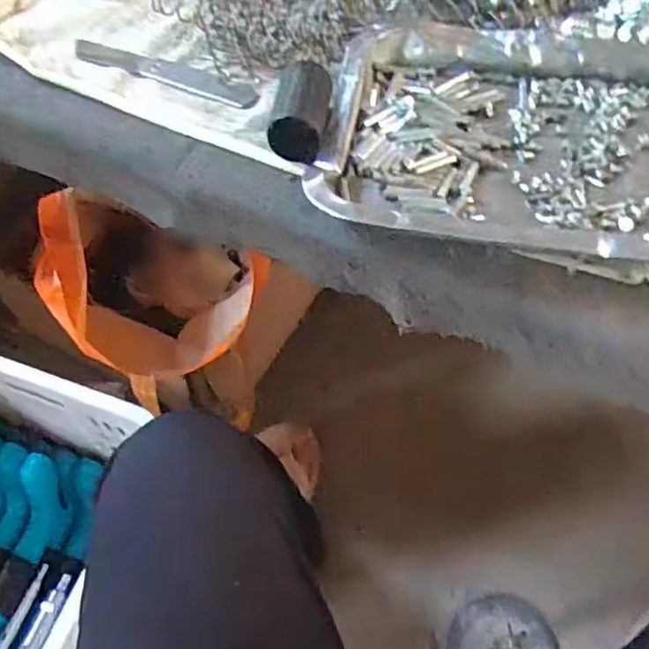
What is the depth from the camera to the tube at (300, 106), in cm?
40.5
